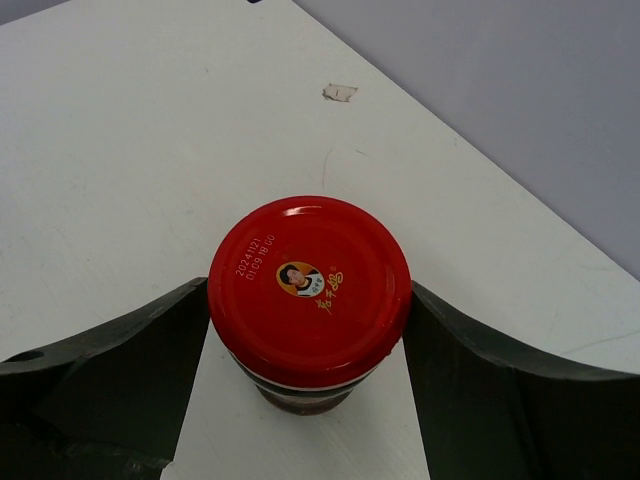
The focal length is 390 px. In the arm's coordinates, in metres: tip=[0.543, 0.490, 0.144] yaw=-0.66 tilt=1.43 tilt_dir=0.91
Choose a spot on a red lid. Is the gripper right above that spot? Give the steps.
Red lid: pixel (310, 280)
Where the gripper would land: (303, 289)
Offset right in the image ≈ 0.002 m
Offset up in the image ≈ -0.010 m (measured in the arm's xy plane; from this camera angle, the point appears above the landing spot)
Image right, in the arm's axes = (cos(yaw), sin(yaw)) = (cos(-0.66), sin(-0.66)) = (0.790, -0.613)
Image up, in the arm's axes = (-sin(yaw), cos(yaw)) = (0.613, 0.790)
Move = offset right × image right + offset up × image up = 0.002 × (0.790, -0.613) + (-0.010) × (0.613, 0.790) = (-0.005, -0.009) m
Target = tip + move = (0.543, 0.490) + (-0.005, -0.009) = (0.538, 0.481) m
Length of the move = √((-0.005)² + (-0.009)²) = 0.010 m
Lined up (within 0.02 m)? 0.010 < 0.02, so yes
